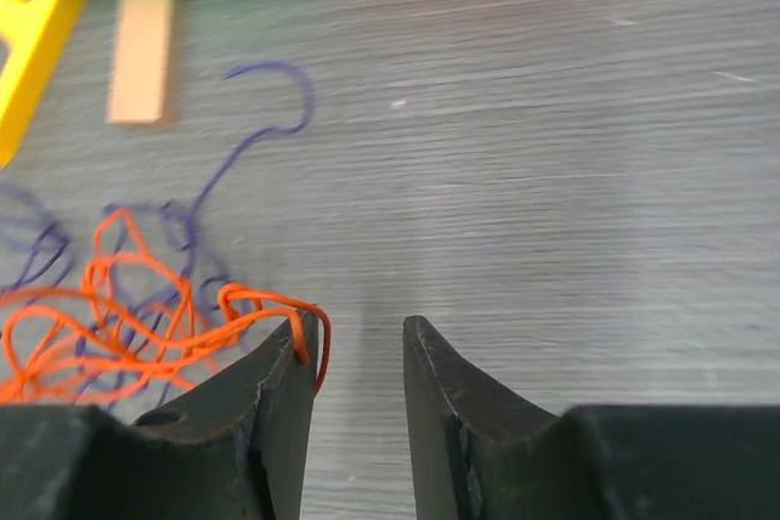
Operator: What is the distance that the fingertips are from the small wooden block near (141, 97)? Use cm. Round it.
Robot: 16
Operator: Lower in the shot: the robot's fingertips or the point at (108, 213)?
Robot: the robot's fingertips
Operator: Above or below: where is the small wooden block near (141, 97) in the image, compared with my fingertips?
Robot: above
